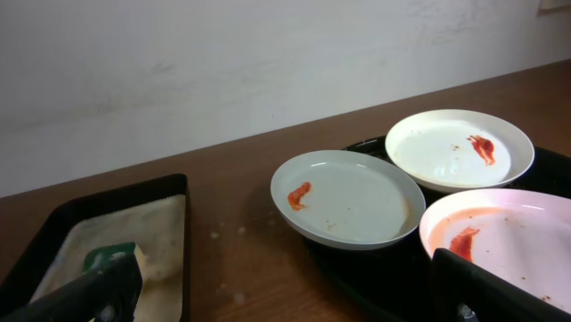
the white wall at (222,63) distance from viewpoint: 0.551 meters.
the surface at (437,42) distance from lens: 0.659 meters.
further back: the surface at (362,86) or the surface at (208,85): The surface at (362,86).
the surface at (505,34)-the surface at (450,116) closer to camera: The surface at (450,116).
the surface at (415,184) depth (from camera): 0.375 meters.
